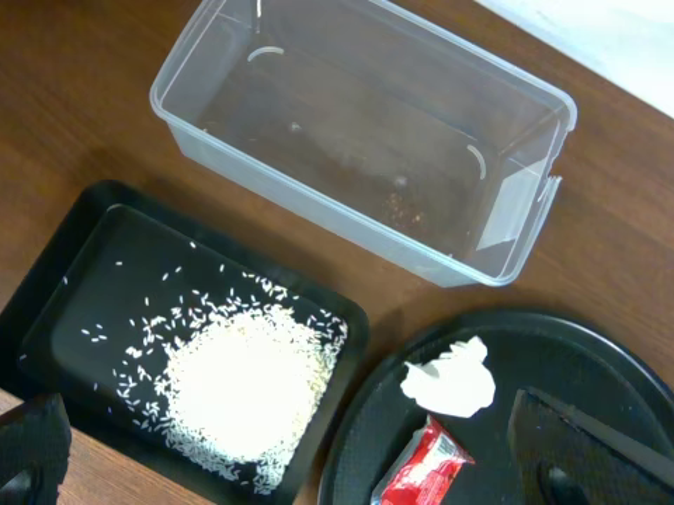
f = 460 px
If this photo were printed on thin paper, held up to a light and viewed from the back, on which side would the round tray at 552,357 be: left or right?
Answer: left
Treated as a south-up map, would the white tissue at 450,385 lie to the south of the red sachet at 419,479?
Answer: yes
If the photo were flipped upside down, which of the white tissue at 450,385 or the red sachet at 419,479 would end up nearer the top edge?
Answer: the red sachet
